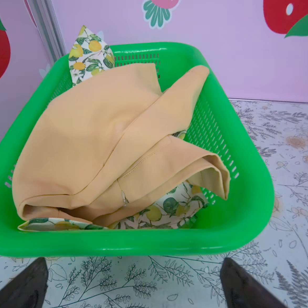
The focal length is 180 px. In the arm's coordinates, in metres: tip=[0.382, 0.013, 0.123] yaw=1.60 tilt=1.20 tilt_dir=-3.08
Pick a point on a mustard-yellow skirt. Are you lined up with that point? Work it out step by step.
Mustard-yellow skirt: pixel (95, 131)
Spot straight below the gripper: (145, 295)
Gap right in the image ≈ -0.056 m
Gap up in the image ≈ 0.156 m
Image right, in the arm's axes = (cos(yaw), sin(yaw)) = (cos(1.60), sin(1.60)) = (-0.029, 1.000)
Image up, in the arm's axes = (-sin(yaw), cos(yaw)) = (-1.000, -0.029)
Move = gap right * image right + gap up * image up = -0.056 * (-0.029, 1.000) + 0.156 * (-1.000, -0.029) = (-0.154, -0.061) m
Target = tip + move = (0.382, 0.013) + (-0.154, -0.061) = (0.228, -0.048) m
Length of the move = sqrt((-0.154)^2 + (-0.061)^2) = 0.166 m
Lined up (within 0.02 m)? 0.166 >= 0.02, so no
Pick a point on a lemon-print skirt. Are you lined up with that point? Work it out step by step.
Lemon-print skirt: pixel (90, 51)
Spot straight below the gripper: (145, 295)
Gap right in the image ≈ -0.082 m
Gap up in the image ≈ 0.322 m
Image right, in the arm's axes = (cos(yaw), sin(yaw)) = (cos(1.60), sin(1.60)) = (-0.029, 1.000)
Image up, in the arm's axes = (-sin(yaw), cos(yaw)) = (-1.000, -0.029)
Move = gap right * image right + gap up * image up = -0.082 * (-0.029, 1.000) + 0.322 * (-1.000, -0.029) = (-0.320, -0.091) m
Target = tip + move = (0.382, 0.013) + (-0.320, -0.091) = (0.062, -0.078) m
Length of the move = sqrt((-0.320)^2 + (-0.091)^2) = 0.333 m
Lined up (within 0.02 m)? 0.333 >= 0.02, so no
